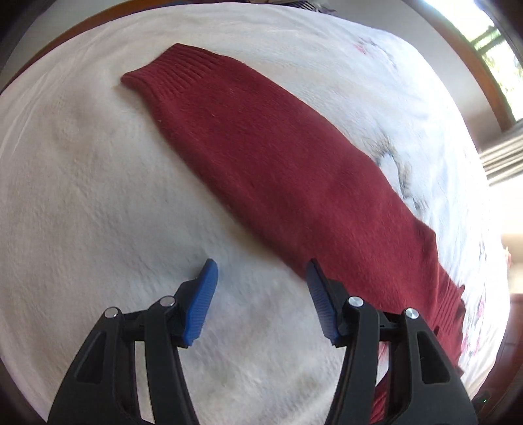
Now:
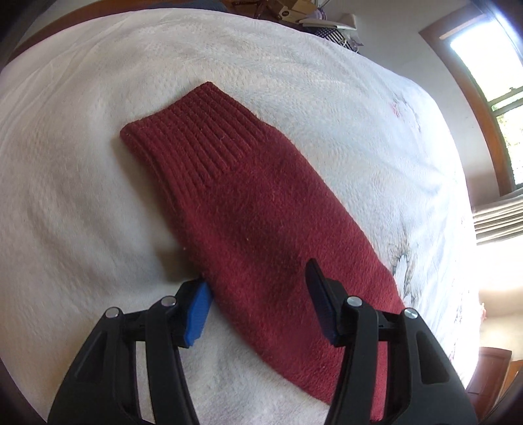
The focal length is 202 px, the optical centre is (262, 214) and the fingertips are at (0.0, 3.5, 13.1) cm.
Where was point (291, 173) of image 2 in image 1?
[244, 78]
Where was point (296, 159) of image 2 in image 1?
[246, 70]
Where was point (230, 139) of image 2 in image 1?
[194, 66]
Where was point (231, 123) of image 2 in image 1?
[194, 59]
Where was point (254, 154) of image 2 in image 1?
[213, 72]
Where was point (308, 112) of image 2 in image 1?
[259, 49]
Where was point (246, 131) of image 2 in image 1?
[205, 60]
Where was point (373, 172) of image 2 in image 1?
[331, 83]
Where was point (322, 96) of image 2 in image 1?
[273, 39]
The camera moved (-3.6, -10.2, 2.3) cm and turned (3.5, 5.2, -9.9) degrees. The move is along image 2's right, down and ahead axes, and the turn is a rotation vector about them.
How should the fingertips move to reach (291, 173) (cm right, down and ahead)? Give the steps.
Same point in image 1: (244, 78)
Lens distortion: too large to triangulate
Depth ≈ 14.4 cm
Right of the camera = (x − centre x) × depth ÷ focal length = (291 − 262) × 14.4 ÷ 202 = 2.1 cm
Down from the camera = (y − centre y) × depth ÷ focal length = (173 − 214) × 14.4 ÷ 202 = -2.9 cm
From the fingertips = (right, down, depth) − fingertips = (2.1, -2.9, 14.4) − (0.0, 3.5, 13.1) = (2.1, -6.4, 1.3) cm
Between the fingers? no
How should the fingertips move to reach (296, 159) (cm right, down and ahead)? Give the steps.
Same point in image 1: (246, 70)
Lens distortion: too large to triangulate
Depth ≈ 15.0 cm
Right of the camera ≈ 2.6 cm
Down from the camera ≈ -4.3 cm
From the fingertips = (right, down, depth) − fingertips = (2.6, -4.3, 15.0) − (0.0, 3.5, 13.1) = (2.6, -7.8, 1.9) cm
Between the fingers? no
